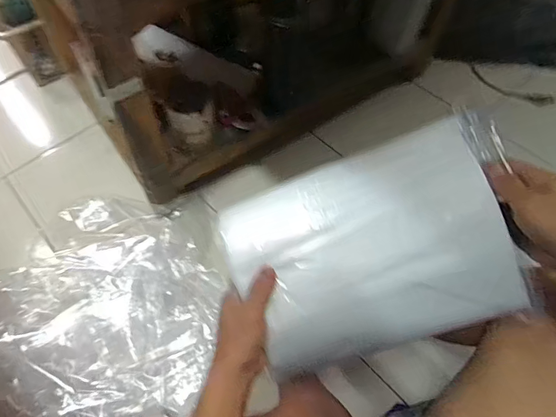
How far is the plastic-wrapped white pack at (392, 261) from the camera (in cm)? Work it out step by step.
Opposite edges: (235, 287), (500, 207)
Actual span ≈ 29.8 cm
Span in the image = √((500 - 235)² + (287 - 207)²) = 277 px
Focal length ≈ 400 px
Distance = focal length · actual span / span in the image = 400 · 29.8 / 277 = 43.0 cm
